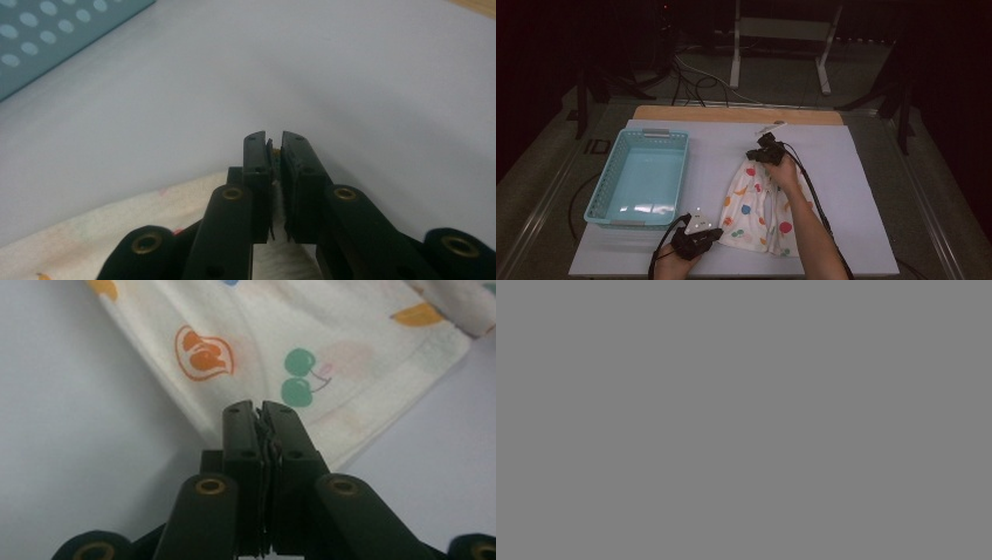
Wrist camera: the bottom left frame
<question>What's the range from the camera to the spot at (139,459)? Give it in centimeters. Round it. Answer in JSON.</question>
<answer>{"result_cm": 12}</answer>
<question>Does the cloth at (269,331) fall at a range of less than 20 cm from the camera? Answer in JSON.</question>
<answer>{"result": true}</answer>
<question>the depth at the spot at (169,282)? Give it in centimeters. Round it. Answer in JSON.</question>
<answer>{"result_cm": 15}</answer>
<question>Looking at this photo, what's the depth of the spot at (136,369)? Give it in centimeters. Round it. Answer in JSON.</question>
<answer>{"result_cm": 13}</answer>
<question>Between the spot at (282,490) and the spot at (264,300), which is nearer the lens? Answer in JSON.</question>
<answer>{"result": "spot at (282,490)"}</answer>
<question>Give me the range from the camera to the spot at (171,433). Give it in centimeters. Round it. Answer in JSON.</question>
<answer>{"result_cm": 13}</answer>
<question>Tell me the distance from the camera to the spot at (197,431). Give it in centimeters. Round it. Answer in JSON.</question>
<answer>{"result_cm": 12}</answer>
